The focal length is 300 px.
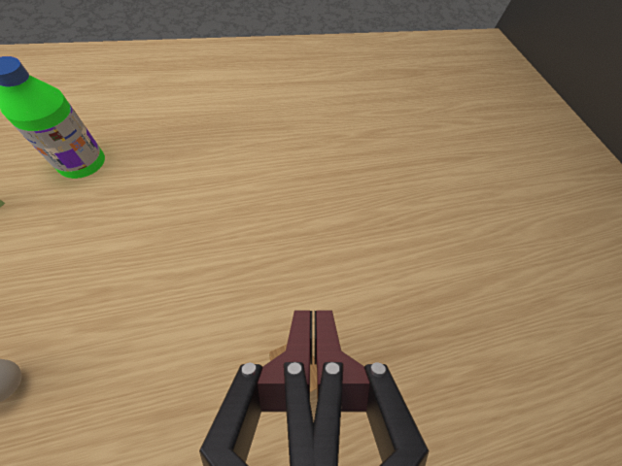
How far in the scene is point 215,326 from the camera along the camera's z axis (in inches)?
13.40

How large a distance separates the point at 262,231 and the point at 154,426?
23.5 cm

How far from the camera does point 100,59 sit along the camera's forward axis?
531 millimetres

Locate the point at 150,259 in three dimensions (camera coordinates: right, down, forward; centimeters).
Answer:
(-19.5, 3.2, 36.9)

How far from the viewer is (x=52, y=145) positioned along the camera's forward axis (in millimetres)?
360

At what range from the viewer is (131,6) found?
1.861 metres

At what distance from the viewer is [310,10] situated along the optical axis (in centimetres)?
206.1

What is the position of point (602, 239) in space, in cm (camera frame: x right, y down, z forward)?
(43.9, 1.0, 45.9)

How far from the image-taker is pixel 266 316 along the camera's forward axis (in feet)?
1.155

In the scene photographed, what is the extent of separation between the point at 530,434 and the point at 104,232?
0.538 metres

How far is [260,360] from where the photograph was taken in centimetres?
32.9

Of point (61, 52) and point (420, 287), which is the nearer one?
point (420, 287)

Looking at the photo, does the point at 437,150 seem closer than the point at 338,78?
Yes

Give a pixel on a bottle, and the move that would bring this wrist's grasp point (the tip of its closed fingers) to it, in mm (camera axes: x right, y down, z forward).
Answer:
[48, 121], offset (-293, -163, 204)

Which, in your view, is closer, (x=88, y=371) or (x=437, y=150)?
(x=88, y=371)

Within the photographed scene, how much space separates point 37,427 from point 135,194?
266 mm

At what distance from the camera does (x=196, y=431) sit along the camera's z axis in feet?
0.961

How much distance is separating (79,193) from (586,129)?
866 mm
